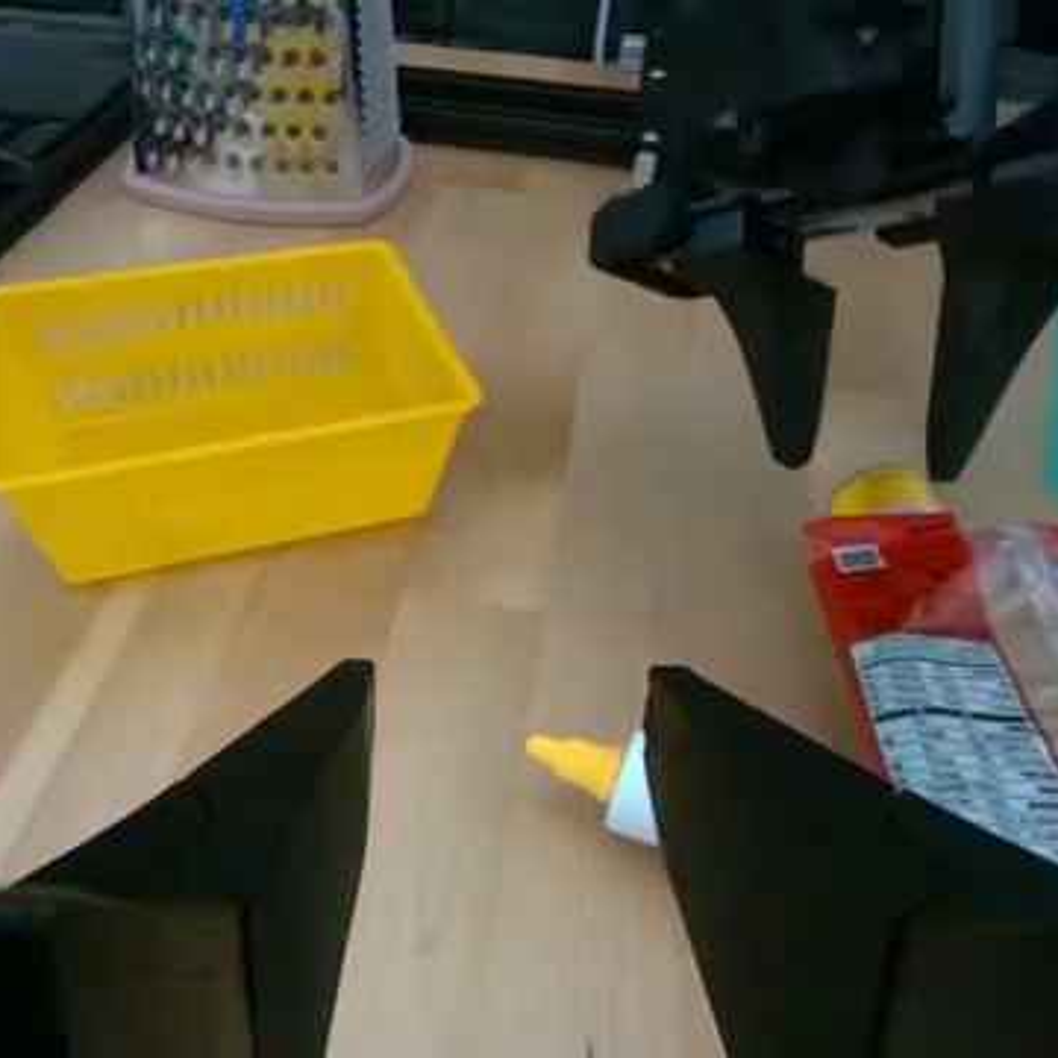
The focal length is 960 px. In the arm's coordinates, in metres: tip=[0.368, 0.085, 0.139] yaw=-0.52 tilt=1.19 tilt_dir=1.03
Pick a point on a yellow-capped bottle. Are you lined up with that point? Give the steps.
Yellow-capped bottle: pixel (601, 777)
Going straight down, the gripper lands: below the image
Gap right in the image ~ 0.042 m
Gap up in the image ~ 0.072 m
Image right, in the arm's axes = (cos(yaw), sin(yaw)) = (cos(-0.52), sin(-0.52)) = (0.868, -0.497)
Image up, in the arm's axes = (-sin(yaw), cos(yaw)) = (0.497, 0.868)
Move = gap right * image right + gap up * image up = 0.042 * (0.868, -0.497) + 0.072 * (0.497, 0.868) = (0.072, 0.042) m
New position = tip + move = (0.368, 0.085) + (0.072, 0.042) = (0.440, 0.127) m
Length of the move = sqrt(0.072**2 + 0.042**2) = 0.083 m
Lined up (within 0.02 m)? 0.083 >= 0.02, so no
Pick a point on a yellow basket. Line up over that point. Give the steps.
Yellow basket: pixel (216, 398)
Going straight down, the gripper lands: below the image
Gap right in the image ~ -0.085 m
Gap up in the image ~ 0.252 m
Image right, in the arm's axes = (cos(yaw), sin(yaw)) = (cos(-0.52), sin(-0.52)) = (0.868, -0.497)
Image up, in the arm's axes = (-sin(yaw), cos(yaw)) = (0.497, 0.868)
Move = gap right * image right + gap up * image up = -0.085 * (0.868, -0.497) + 0.252 * (0.497, 0.868) = (0.051, 0.261) m
New position = tip + move = (0.368, 0.085) + (0.051, 0.261) = (0.419, 0.346) m
Length of the move = sqrt(0.051**2 + 0.261**2) = 0.266 m
Lined up before the move (within 0.02 m)? 0.266 >= 0.02, so no
